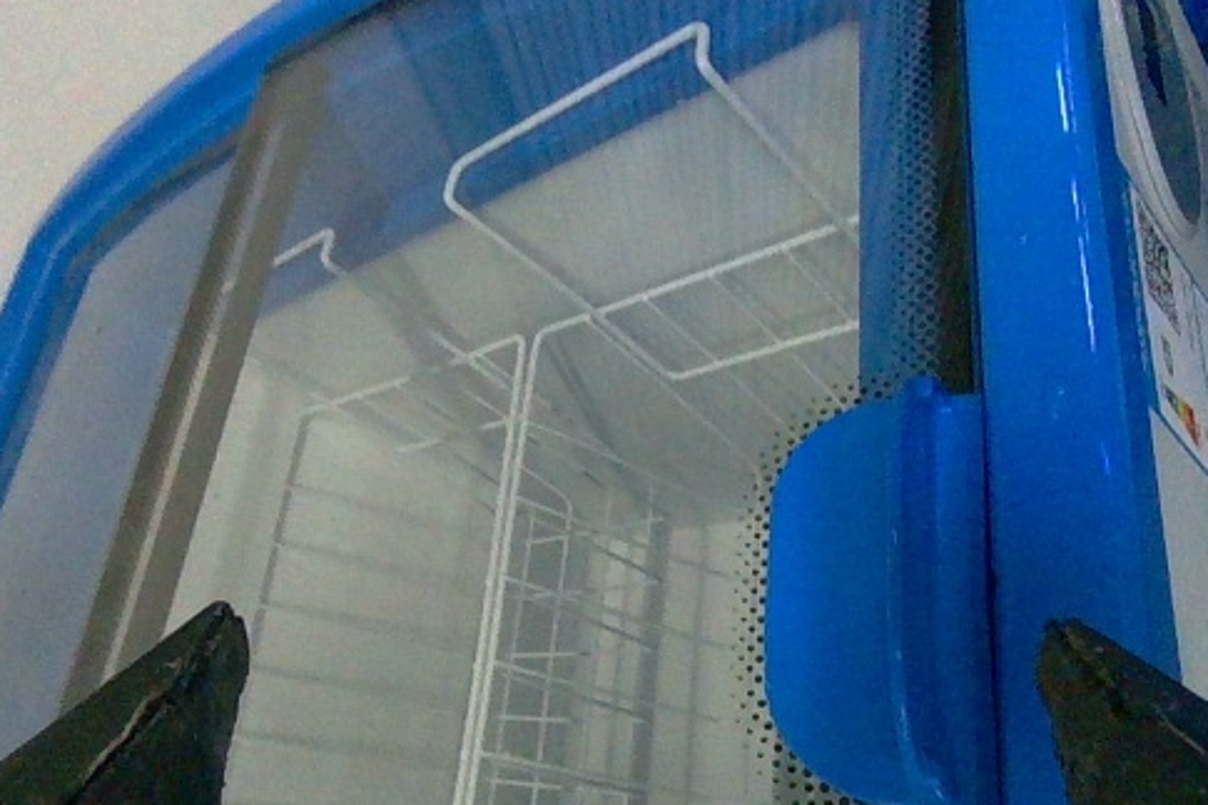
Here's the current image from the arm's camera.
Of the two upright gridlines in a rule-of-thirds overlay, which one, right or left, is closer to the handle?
right
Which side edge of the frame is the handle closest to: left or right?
right
